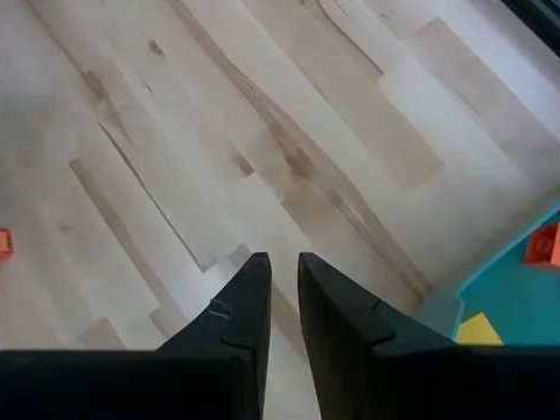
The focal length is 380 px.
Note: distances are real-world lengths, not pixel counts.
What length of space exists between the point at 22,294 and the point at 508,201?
1.375 ft

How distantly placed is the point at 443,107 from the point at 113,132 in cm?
29.5

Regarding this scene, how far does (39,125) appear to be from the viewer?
13.34 inches

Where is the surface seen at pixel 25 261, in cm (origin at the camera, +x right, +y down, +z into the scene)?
(-22.4, 4.6, 31.8)

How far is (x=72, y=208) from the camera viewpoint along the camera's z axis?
0.326 m

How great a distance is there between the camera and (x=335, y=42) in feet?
1.147

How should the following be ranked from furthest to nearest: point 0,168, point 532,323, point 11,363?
point 0,168 > point 532,323 > point 11,363

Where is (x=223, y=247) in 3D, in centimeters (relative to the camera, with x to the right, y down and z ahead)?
(-4.8, 3.2, 32.0)

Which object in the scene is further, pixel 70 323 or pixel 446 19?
pixel 446 19

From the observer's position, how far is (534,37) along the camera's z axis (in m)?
0.348

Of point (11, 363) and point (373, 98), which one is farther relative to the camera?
point (373, 98)

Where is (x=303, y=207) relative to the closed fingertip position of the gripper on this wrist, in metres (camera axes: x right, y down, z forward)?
(0.016, -0.020, 0.216)

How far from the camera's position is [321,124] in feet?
1.106

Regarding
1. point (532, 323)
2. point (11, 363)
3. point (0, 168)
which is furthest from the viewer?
point (0, 168)

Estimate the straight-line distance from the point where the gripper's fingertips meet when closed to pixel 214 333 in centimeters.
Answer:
5.0

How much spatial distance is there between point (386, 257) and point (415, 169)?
0.079 meters

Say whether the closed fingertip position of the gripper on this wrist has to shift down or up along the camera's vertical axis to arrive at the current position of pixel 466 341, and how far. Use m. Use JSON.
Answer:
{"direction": "down", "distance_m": 0.075}

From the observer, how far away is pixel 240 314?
69 millimetres

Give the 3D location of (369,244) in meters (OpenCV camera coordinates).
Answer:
(0.073, 0.028, 0.320)

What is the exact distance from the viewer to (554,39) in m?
0.340

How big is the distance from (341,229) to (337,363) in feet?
0.826

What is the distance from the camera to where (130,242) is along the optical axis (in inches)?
12.64

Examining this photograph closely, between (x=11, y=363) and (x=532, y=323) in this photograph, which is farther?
(x=532, y=323)

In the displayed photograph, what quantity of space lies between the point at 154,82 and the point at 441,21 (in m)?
0.268

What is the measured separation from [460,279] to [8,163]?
1.274ft

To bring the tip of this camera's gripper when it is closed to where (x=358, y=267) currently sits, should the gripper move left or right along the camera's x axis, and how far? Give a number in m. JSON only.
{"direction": "right", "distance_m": 0.061}

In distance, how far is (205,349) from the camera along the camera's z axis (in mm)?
57
